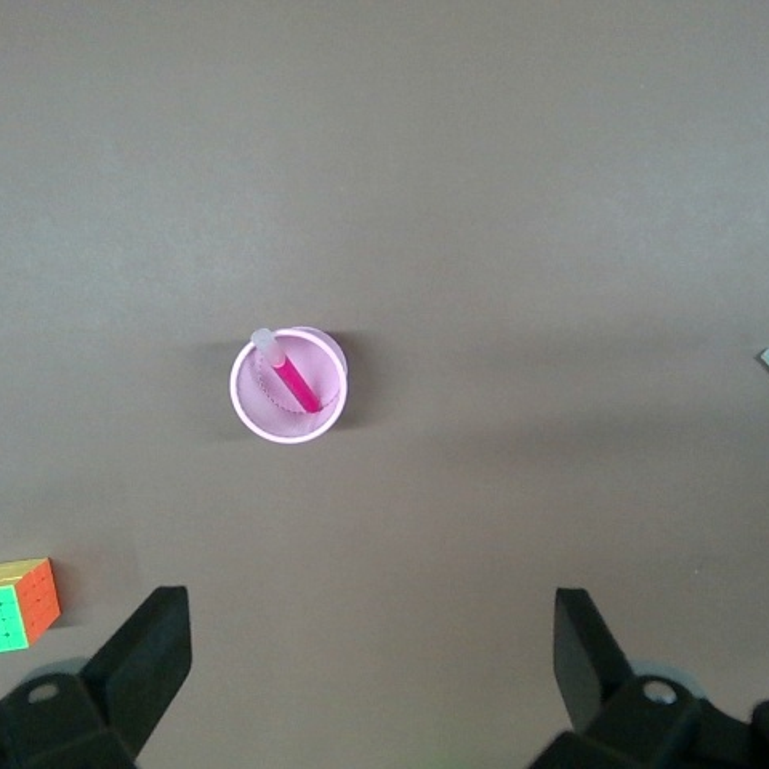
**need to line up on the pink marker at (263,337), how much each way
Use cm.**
left 10.1 cm and up 7.6 cm

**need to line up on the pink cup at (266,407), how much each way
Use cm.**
left 11.9 cm and up 1.4 cm

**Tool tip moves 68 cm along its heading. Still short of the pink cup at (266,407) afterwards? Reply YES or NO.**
NO

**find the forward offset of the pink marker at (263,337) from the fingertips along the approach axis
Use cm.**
roughly 30.6 cm

